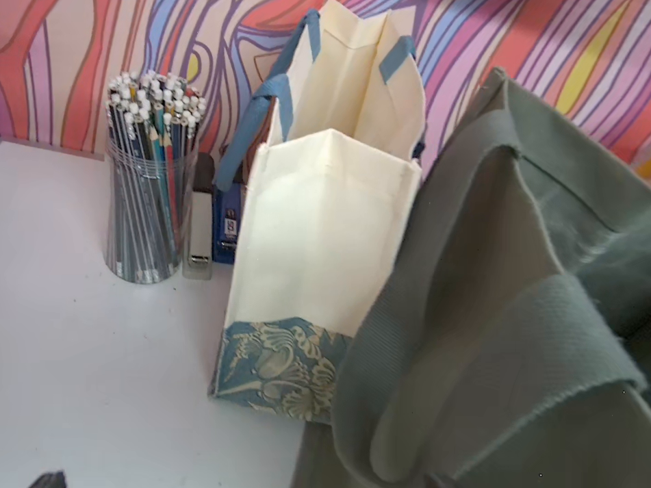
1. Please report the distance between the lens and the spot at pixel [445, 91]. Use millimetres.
about 627 mm
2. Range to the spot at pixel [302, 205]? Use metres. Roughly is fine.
about 0.30 m
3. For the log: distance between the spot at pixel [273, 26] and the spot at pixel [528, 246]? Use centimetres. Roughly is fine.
about 43 cm
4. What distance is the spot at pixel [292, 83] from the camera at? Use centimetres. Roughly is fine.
about 36 cm
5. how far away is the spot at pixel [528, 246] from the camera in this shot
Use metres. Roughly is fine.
about 0.21 m
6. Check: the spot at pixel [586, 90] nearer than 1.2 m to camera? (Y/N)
Y
